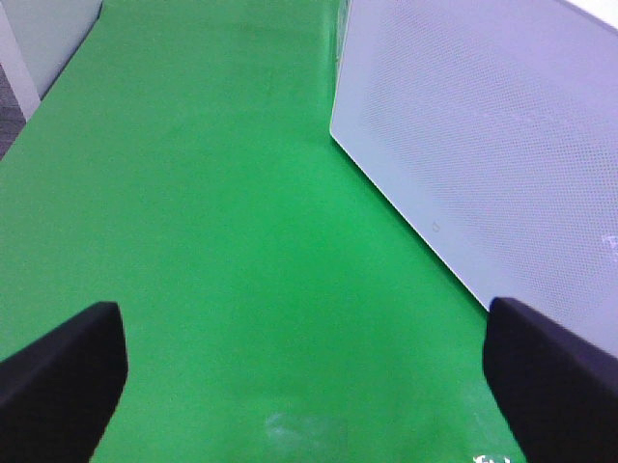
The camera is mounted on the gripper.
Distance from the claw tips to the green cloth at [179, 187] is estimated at 39.1 centimeters.
